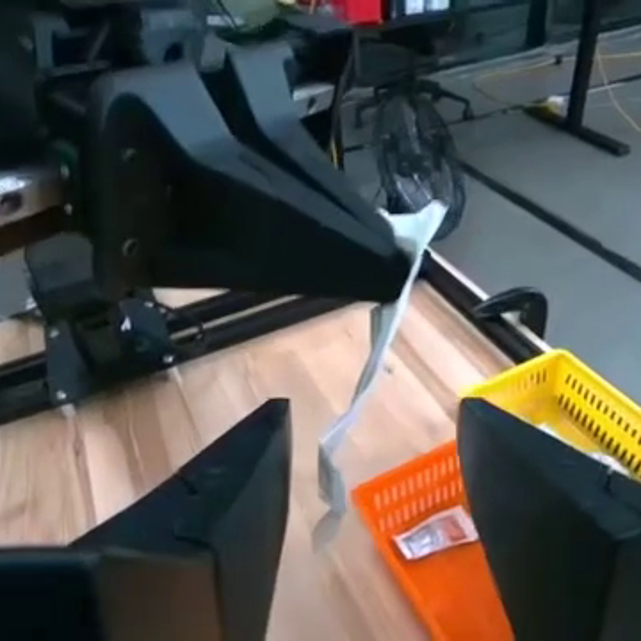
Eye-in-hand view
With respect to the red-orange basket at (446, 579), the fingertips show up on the left side of the frame.
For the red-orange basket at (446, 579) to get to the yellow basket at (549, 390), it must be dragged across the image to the right.
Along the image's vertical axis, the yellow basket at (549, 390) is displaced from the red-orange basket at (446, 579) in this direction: up.
